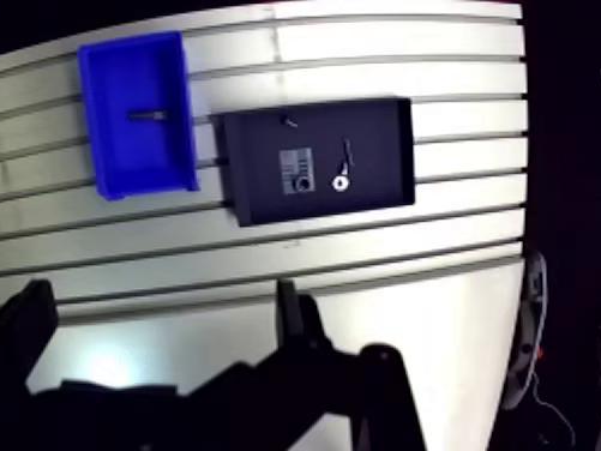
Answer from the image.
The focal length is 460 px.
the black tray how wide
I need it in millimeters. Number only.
130
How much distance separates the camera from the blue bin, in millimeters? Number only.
475
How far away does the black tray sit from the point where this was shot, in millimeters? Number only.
504
